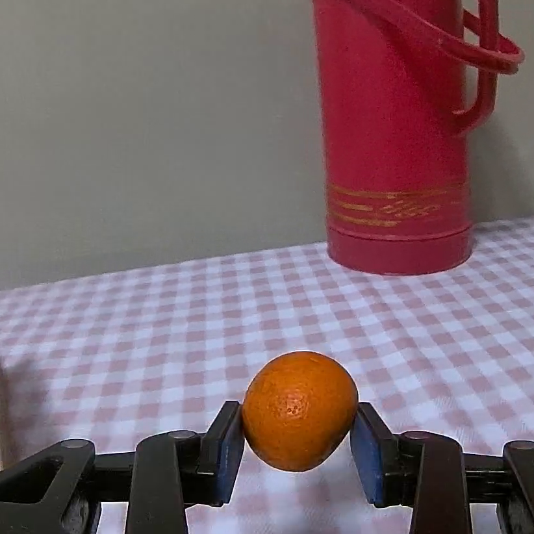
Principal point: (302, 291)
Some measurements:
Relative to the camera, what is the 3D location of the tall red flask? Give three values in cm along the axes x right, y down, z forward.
8.3, -15.8, 38.4
